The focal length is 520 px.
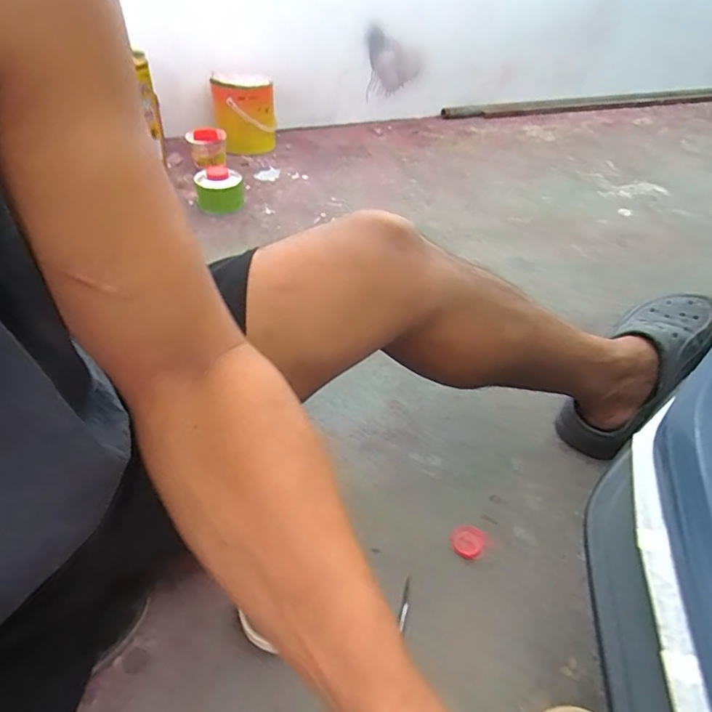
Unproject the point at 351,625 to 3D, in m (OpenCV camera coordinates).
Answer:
(-0.002, 0.127, 0.245)

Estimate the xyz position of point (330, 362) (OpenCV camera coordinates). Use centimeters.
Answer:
(-2.4, 0.6, 47.6)

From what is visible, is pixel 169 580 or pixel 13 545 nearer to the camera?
pixel 13 545

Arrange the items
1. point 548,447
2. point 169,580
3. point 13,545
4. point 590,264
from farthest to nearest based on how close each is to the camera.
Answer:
point 590,264 > point 548,447 > point 169,580 > point 13,545

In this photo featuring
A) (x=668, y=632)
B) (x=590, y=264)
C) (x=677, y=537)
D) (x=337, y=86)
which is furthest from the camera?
(x=337, y=86)

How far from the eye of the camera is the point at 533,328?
22.61 inches

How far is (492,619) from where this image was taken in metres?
0.50

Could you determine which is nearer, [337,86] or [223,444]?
[223,444]

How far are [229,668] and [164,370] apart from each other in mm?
321

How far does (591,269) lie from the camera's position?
98.4 cm

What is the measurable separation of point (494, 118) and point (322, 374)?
1.45 metres

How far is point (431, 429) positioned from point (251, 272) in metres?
0.33

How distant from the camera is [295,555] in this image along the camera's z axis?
0.842 ft

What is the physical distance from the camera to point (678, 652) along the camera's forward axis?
298mm

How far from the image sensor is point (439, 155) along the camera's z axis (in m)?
1.38

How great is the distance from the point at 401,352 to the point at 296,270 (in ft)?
0.48

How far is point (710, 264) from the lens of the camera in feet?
3.47

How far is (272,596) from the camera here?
26.1 cm

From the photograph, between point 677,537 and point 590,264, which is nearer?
point 677,537

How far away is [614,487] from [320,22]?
1.44 meters

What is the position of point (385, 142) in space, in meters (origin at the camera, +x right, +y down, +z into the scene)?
(0.082, -0.596, 1.446)

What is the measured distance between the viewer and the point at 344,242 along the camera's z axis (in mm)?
450

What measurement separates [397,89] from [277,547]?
1520 mm
